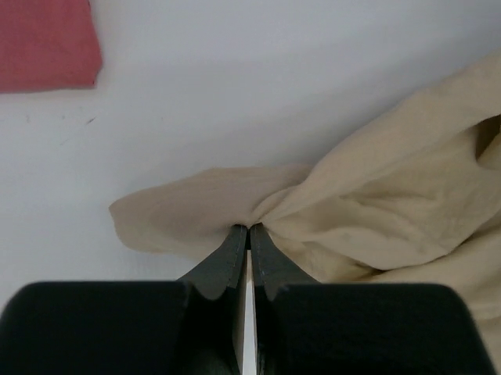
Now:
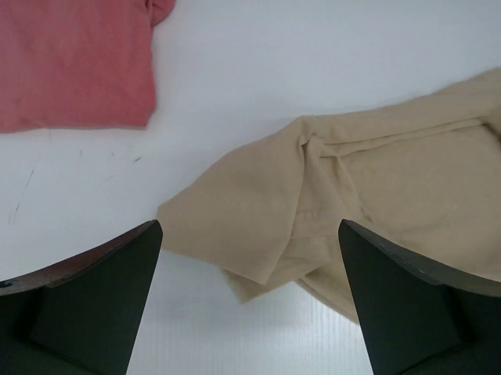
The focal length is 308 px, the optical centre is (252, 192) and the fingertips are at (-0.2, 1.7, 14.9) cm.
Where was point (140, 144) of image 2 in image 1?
[91, 104]
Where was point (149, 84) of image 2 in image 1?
[90, 38]
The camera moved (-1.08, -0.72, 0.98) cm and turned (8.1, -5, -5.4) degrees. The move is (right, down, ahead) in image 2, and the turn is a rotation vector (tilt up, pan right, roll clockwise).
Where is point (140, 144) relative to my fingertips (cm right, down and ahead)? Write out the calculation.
Same point in image 1: (91, 104)
Lens distortion: small
Corrected for the turn = (91, 104) rotated by (-8.1, 5, 5.4) degrees = (134, 140)
Disparity in x = 134 - 140 = -6 px, too small to triangulate
Depth: about 33.9 cm
Right of the camera = (x - centre x) * depth / focal length = (140 - 252) * 33.9 / 308 = -12.3 cm
Down from the camera = (y - centre y) * depth / focal length = (144 - 192) * 33.9 / 308 = -5.3 cm
Offset = (right, down, depth) - fingertips = (-12.3, -5.3, 33.9) - (-0.2, 1.7, 14.9) = (-12.1, -7.0, 19.0) cm
Between the fingers? no
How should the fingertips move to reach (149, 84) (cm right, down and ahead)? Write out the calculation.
Same point in image 1: (90, 38)
Lens distortion: small
Corrected for the turn = (90, 38) rotated by (-8.1, 5, 5.4) degrees = (143, 82)
Disparity in x = 143 - 149 = -6 px, too small to triangulate
Depth: about 33.7 cm
Right of the camera: about -11.4 cm
Down from the camera: about -11.9 cm
Offset = (right, down, depth) - fingertips = (-11.4, -11.9, 33.7) - (-0.2, 1.7, 14.9) = (-11.2, -13.6, 18.8) cm
Between the fingers? no
